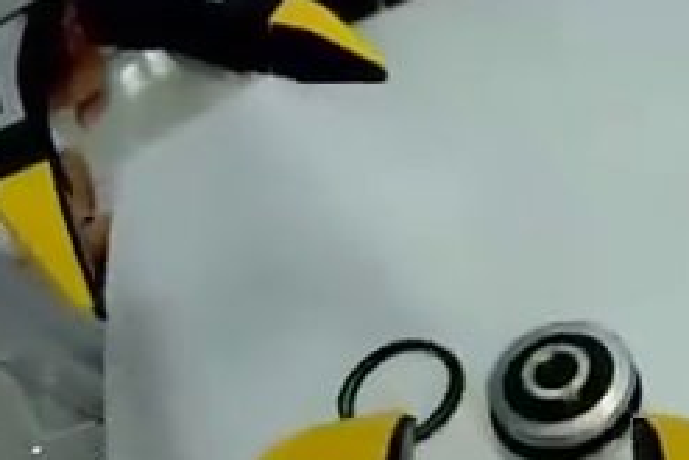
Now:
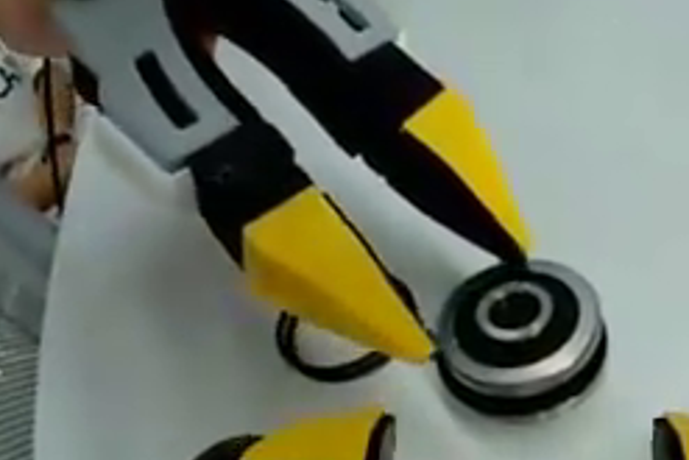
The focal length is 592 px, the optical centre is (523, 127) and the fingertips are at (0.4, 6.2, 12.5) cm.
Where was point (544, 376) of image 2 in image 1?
[586, 428]
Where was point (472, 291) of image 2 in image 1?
[517, 355]
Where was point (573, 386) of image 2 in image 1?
[612, 433]
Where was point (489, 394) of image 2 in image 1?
[537, 445]
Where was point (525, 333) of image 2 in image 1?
[567, 391]
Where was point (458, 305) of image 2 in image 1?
[505, 369]
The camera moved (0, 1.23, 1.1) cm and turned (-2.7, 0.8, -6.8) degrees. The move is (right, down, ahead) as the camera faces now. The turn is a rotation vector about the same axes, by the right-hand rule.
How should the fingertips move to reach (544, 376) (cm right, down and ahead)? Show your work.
In image 1: (586, 428)
Lens distortion: too large to triangulate
Estimated depth ≈ 12.8 cm
Right of the camera ≈ 0.5 cm
Down from the camera ≈ 5.8 cm
From the fingertips = (right, down, depth) − fingertips = (0.5, 5.8, 12.8) − (0.4, 6.2, 12.5) = (0.1, -0.4, 0.3) cm
Between the fingers? yes
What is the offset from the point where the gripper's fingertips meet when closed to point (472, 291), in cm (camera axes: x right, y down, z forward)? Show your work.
In image 1: (517, 355)
Lens distortion: too large to triangulate
Estimated depth ≈ 15.2 cm
Right of the camera = (x − centre x) × depth ÷ focal length = (472 − 523) × 15.2 ÷ 592 = -1.3 cm
Down from the camera = (y − centre y) × depth ÷ focal length = (291 − 127) × 15.2 ÷ 592 = 4.2 cm
From the fingertips = (right, down, depth) − fingertips = (-1.3, 4.2, 15.2) − (0.4, 6.2, 12.5) = (-1.7, -2.0, 2.7) cm
Between the fingers? no
